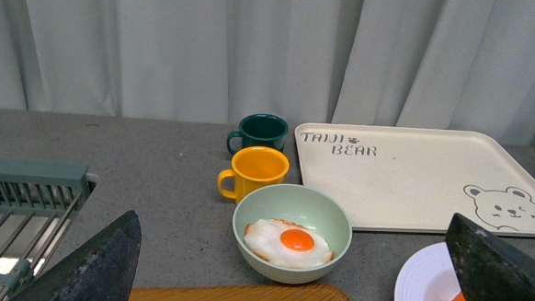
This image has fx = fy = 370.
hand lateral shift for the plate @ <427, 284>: 176 millimetres right.
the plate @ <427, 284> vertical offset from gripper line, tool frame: 247 millimetres down.
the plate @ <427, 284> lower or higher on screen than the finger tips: Lower.
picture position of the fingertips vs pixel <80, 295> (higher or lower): Higher.
